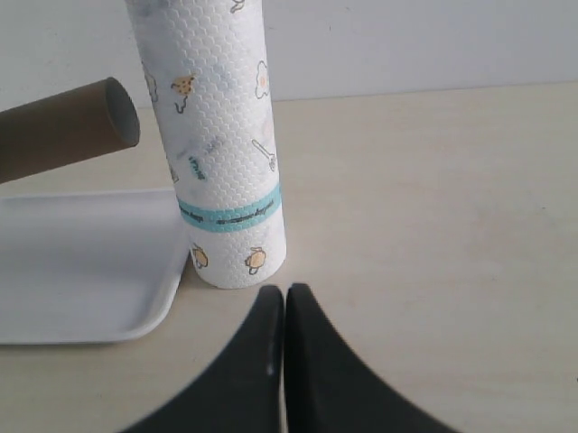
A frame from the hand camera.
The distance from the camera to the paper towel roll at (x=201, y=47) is 25.7cm.
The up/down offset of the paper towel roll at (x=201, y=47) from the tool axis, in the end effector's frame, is 6.4cm up.
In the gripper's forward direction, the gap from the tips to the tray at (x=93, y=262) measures 26.1cm.
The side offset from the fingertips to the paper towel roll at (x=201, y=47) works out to 4.7cm left.
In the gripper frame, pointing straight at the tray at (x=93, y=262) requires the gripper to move down.
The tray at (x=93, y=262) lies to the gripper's left.
